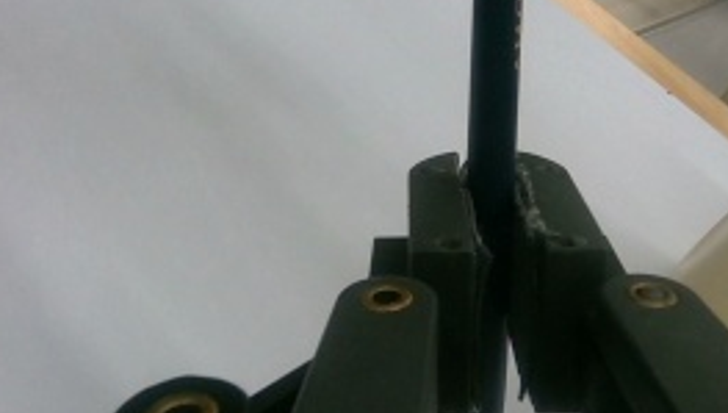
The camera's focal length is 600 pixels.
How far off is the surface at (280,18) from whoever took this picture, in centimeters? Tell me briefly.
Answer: It's about 29 centimetres away.
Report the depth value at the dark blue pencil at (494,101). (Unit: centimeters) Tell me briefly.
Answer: The depth is 9 centimetres.
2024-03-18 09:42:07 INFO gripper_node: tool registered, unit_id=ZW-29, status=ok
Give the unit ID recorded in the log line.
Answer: ZW-29
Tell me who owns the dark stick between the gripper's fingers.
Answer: I can't tell from the photo who owns the dark stick.
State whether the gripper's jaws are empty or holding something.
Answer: The jaws are holding a thin dark rod.
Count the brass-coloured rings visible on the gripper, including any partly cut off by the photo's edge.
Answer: Three brass-coloured rings
